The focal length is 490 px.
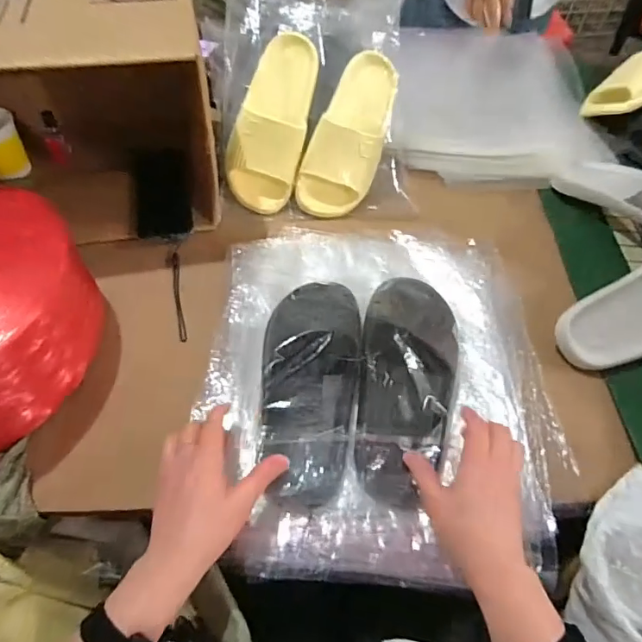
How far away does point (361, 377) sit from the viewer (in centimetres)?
50.2

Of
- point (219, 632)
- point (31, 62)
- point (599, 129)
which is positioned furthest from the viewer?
point (599, 129)

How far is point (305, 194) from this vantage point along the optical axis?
0.71 m

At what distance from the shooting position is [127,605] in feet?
1.20

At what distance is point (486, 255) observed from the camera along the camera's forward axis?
2.158ft

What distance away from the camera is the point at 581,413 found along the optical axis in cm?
54.8

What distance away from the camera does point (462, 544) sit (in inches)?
16.12

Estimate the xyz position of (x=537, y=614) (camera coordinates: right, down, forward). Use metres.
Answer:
(0.165, 0.225, 0.372)

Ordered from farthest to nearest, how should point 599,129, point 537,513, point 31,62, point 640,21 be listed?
point 640,21 > point 599,129 > point 31,62 > point 537,513

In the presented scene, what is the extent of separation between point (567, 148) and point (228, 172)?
1.711 ft

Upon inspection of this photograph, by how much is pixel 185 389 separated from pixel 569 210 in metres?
0.62

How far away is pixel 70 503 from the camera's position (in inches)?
18.84

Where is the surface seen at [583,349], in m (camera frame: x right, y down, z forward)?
(0.301, 0.032, 0.558)

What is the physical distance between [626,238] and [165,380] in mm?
664

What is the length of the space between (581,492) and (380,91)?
580 millimetres

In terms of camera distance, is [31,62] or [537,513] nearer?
[537,513]

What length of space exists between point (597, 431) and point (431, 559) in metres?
0.24

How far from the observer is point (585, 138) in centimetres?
81.3

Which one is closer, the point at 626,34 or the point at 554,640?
the point at 554,640

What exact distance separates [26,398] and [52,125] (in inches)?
17.07

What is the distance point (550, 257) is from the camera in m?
0.69

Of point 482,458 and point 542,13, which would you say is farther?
point 542,13

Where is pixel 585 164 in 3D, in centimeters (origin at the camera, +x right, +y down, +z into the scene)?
(39.3, -23.3, 72.4)
